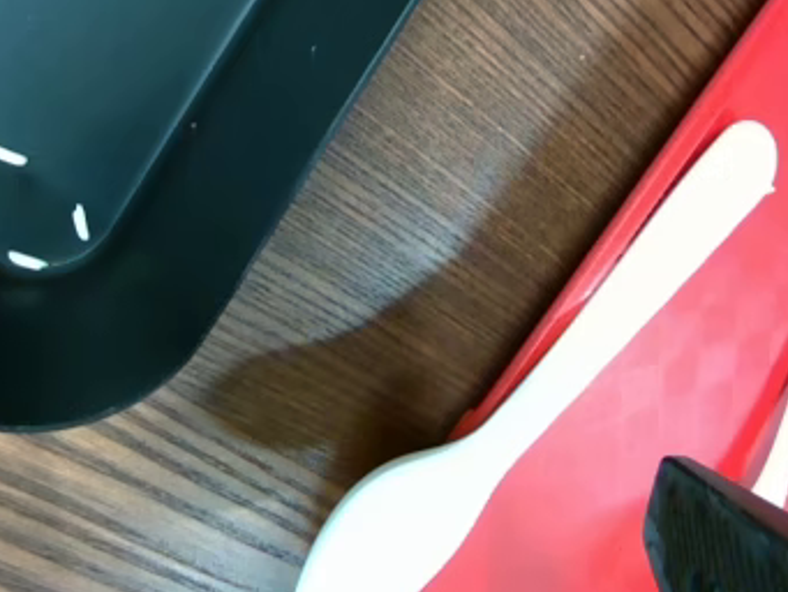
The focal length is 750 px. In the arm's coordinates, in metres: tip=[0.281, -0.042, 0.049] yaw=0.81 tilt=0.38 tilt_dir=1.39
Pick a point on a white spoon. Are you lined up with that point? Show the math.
White spoon: at (398, 526)
Where the gripper would land: (189, 320)
Gap right in the picture ~ 0.036 m
Gap up in the picture ~ -0.038 m
Picture right, in the arm's axes = (cos(yaw), sin(yaw)) = (cos(0.81), sin(0.81)) = (0.689, 0.724)
Picture up, in the arm's axes = (-sin(yaw), cos(yaw)) = (-0.724, 0.689)
Move = gap right * picture right + gap up * picture up = 0.036 * (0.689, 0.724) + (-0.038) * (-0.724, 0.689) = (0.052, 0.000) m
Target = tip + move = (0.281, -0.042) + (0.052, 0.000) = (0.333, -0.042) m
Length of the move = sqrt(0.052**2 + 0.000**2) = 0.052 m
Lined up (within 0.02 m)? 0.052 >= 0.02, so no
